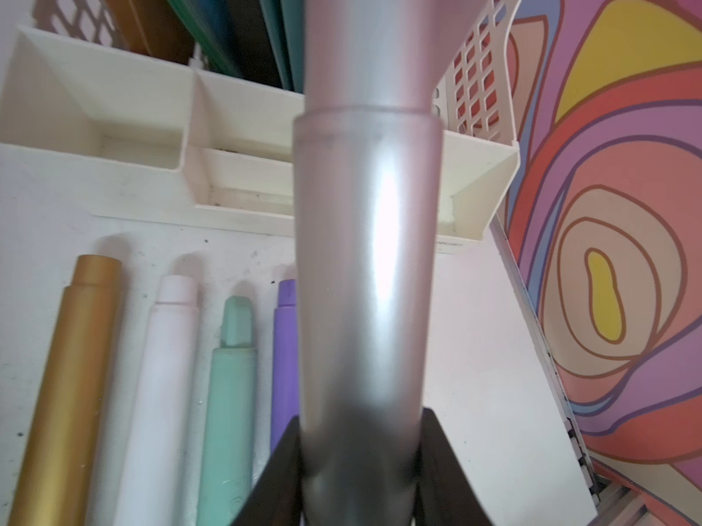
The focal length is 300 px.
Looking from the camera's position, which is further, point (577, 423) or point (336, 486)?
point (577, 423)

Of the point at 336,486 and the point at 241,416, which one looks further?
the point at 241,416

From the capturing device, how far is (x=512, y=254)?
1.299 ft

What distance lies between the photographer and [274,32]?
17.3 centimetres

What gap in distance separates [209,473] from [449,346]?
0.714 feet

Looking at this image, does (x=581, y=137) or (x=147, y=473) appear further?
(x=581, y=137)

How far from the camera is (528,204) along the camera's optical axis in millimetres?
361

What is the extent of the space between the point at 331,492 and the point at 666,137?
1.135 ft

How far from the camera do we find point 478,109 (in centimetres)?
30.1

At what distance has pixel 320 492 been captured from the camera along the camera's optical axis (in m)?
0.063

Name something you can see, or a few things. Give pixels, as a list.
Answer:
- silver microphone [367,274]

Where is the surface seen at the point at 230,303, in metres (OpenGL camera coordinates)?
(-0.089, -0.028, -0.219)

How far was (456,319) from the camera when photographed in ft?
0.979

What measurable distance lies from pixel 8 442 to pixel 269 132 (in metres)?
0.255

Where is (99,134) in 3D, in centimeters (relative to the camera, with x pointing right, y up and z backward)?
(-18.7, 9.0, -22.2)

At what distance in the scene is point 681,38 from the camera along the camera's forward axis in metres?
0.218

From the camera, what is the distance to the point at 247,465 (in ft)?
0.640

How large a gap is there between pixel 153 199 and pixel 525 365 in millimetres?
368
